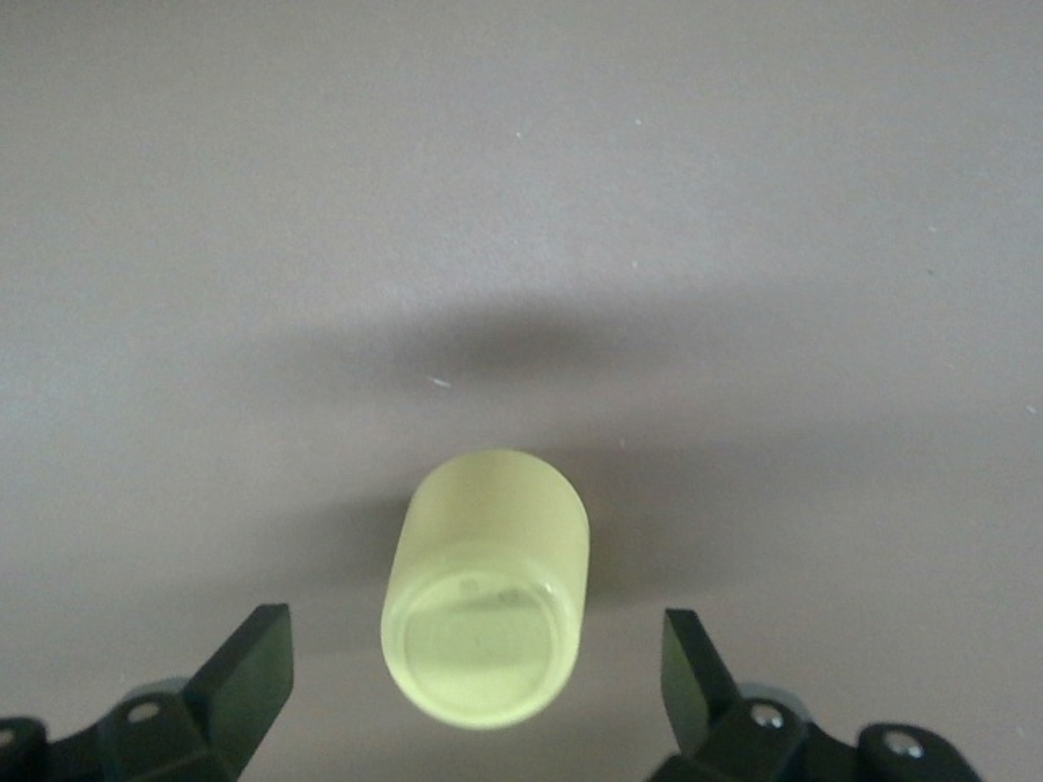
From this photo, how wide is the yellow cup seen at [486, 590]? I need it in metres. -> 0.056m
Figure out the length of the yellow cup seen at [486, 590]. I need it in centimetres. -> 9.8cm
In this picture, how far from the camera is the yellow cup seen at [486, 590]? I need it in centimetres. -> 17.0cm
